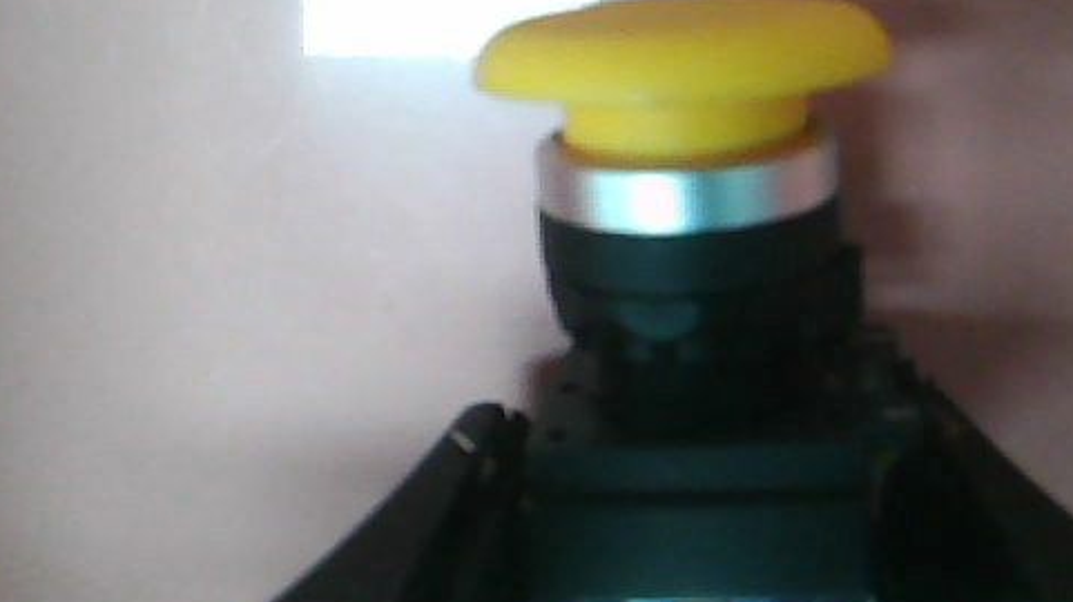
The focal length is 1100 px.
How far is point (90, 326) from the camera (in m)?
0.142
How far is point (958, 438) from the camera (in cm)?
9.8
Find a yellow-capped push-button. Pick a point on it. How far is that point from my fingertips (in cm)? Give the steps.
Where the fingertips would meet: pixel (712, 482), depth ≈ 11.7 cm
Yellow-capped push-button: pixel (674, 79), depth ≈ 8.7 cm
Forward = object depth - fingertip depth = 8.7 - 11.7 = -3.0 cm
Right of the fingertips ≈ -0.4 cm
Down from the fingertips ≈ -4.0 cm
Distance = sqrt(forward^2 + right^2 + down^2) = sqrt((-3.0)^2 + (-0.4)^2 + (-4.0)^2) = 5.0 cm
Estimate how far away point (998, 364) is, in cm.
13.2
